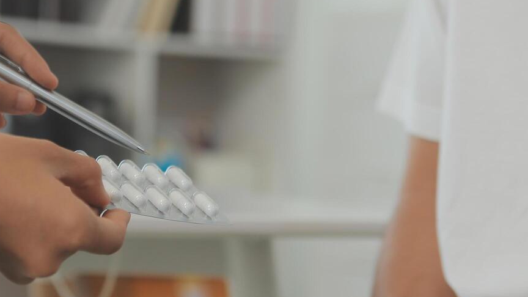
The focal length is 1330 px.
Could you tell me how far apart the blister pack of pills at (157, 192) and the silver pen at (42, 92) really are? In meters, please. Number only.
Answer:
0.093
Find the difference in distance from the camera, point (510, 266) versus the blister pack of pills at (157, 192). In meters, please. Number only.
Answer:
0.190
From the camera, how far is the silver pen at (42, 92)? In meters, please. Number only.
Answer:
0.784
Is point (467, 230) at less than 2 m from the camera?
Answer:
yes
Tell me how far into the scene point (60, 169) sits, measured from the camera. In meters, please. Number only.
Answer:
0.726
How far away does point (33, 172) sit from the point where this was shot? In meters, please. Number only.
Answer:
0.710
